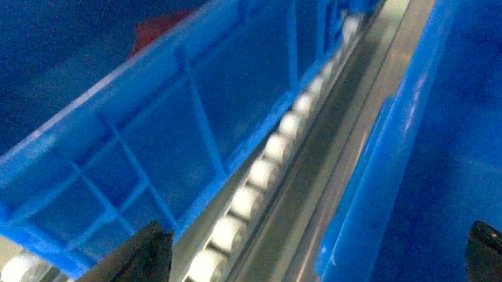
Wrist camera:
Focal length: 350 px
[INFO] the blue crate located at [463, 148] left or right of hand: right
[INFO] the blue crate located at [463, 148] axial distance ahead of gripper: 8.3 inches
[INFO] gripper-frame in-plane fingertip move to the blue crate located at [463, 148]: 6.2 inches to the right; 3.6 inches down
